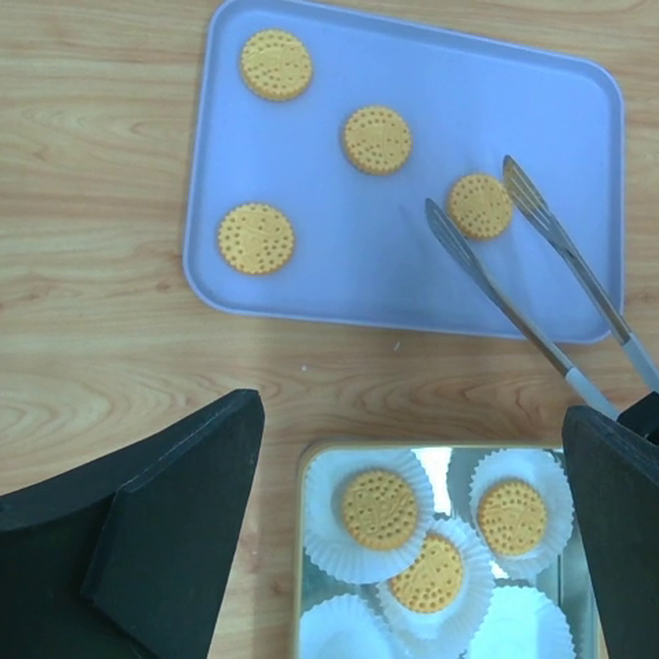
The lateral correction needed for the white paper liner at [356, 563] is to the left.
The distance separating the lilac tray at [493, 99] from the fingertips is 35.8 centimeters.
The approach-axis offset between the TCP and the cookie at [275, 55] is 31.8 centimeters.
Moving straight along its axis, the tool tip reaches the level of the white paper liner at [356, 563] after 4.0 centimeters.
The lateral shift required before the jaws line up with the cookie at [275, 55] is 9.9 centimeters to the left.
